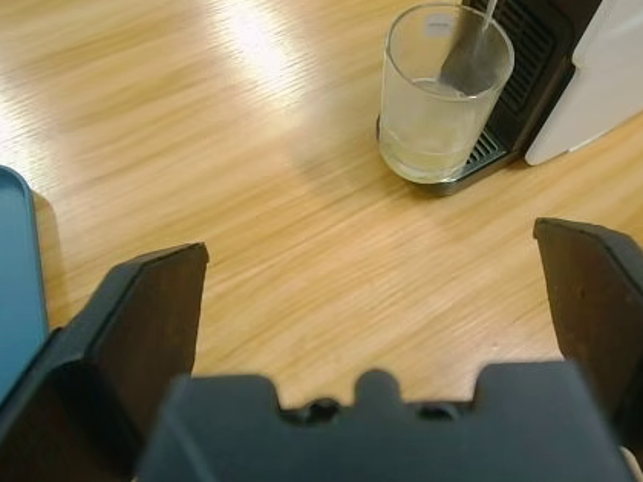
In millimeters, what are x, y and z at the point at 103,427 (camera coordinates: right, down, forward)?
(-38, 33, 80)

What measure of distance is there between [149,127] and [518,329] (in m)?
0.308

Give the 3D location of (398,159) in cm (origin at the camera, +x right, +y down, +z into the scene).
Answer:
(5.3, -5.5, 31.1)

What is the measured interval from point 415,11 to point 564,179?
174mm

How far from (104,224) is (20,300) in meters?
0.069

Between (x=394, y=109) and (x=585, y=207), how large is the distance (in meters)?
0.174

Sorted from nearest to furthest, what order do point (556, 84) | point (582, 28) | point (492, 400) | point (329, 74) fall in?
point (492, 400), point (582, 28), point (556, 84), point (329, 74)

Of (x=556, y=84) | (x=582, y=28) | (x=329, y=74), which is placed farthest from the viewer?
(x=329, y=74)

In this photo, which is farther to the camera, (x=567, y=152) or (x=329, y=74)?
(x=329, y=74)

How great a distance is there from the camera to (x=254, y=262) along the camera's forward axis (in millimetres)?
313

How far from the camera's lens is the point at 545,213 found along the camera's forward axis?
0.330 metres

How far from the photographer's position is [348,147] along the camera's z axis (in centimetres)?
35.8

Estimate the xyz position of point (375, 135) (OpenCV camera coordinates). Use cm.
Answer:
(4.3, -8.3, 36.4)

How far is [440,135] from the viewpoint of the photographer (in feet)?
0.894

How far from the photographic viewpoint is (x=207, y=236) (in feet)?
1.060

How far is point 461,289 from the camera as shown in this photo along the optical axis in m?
0.301

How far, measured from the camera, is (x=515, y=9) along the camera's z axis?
264 millimetres

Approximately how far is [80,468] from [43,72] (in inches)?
15.86

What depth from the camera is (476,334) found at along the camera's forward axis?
0.941ft

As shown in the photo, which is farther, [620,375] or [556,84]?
[556,84]

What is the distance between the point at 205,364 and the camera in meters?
0.281

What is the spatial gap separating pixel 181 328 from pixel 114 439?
0.099 ft

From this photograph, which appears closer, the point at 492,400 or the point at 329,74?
the point at 492,400
